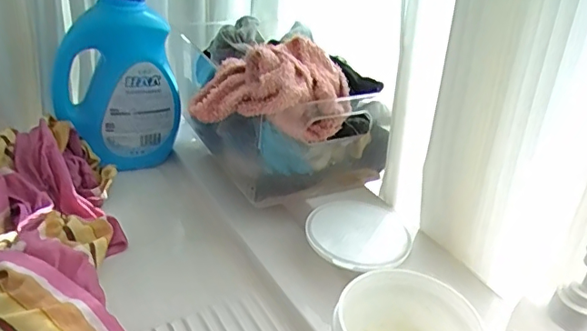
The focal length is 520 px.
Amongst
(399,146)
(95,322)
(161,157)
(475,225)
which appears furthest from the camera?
(161,157)

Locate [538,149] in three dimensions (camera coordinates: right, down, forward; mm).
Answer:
(219, -14, 466)

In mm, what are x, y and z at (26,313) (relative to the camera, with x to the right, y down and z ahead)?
(-213, 118, 416)

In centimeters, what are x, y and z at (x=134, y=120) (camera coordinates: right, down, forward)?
(-22.9, -6.5, 75.4)

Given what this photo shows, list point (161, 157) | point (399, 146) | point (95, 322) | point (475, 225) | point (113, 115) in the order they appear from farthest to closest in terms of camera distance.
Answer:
point (161, 157)
point (113, 115)
point (399, 146)
point (475, 225)
point (95, 322)

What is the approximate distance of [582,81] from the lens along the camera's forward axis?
1.383ft

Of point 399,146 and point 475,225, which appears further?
point 399,146

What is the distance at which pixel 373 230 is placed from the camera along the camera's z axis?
1.994 ft

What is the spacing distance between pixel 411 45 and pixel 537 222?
0.230 meters

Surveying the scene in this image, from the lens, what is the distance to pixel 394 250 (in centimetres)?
58.7

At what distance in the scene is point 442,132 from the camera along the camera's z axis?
1.752 ft

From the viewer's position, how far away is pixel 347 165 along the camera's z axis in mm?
685

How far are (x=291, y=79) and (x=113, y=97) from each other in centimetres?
30.1

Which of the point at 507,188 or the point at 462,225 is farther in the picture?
the point at 462,225

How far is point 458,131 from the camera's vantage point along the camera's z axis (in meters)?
0.520

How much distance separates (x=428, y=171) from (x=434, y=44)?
14.5cm

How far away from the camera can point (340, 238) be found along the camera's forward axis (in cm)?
59.1

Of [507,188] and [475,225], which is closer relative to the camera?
[507,188]

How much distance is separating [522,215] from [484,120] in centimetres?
9.8

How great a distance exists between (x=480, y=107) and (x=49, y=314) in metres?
0.423

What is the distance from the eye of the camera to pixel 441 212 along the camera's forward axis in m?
0.585

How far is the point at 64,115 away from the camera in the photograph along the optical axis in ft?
2.538

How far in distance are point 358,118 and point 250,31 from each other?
0.745 feet
